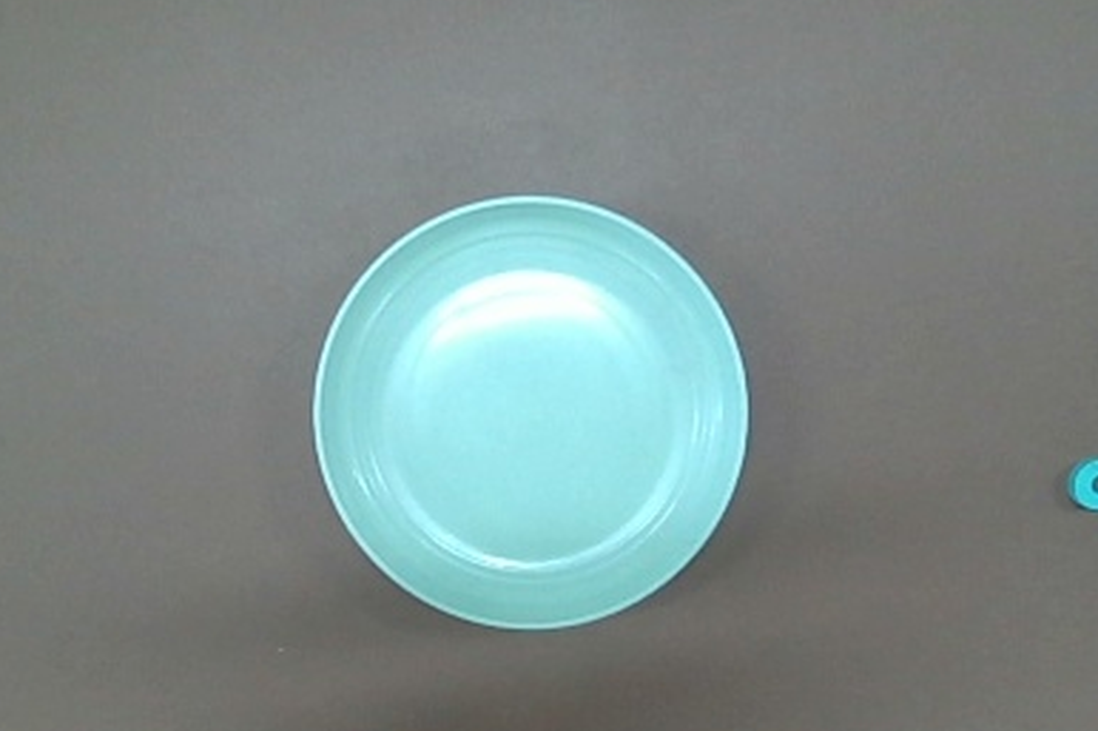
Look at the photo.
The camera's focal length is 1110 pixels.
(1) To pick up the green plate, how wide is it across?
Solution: roughly 19.5 cm
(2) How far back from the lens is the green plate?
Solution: roughly 51.7 cm
